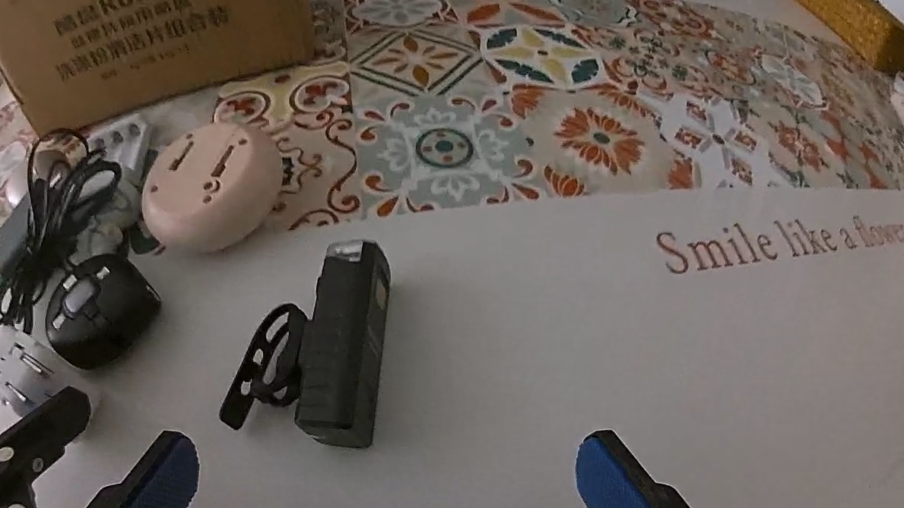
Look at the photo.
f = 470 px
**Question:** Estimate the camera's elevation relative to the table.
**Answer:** The camera is at 16.1 cm.

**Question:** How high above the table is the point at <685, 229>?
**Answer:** Its height is 0.0 cm.

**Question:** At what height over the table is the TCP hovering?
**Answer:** The drop is 3.2 cm.

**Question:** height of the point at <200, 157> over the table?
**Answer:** Its height is 3.5 cm.

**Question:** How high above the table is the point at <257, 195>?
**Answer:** It's 2.5 cm up.

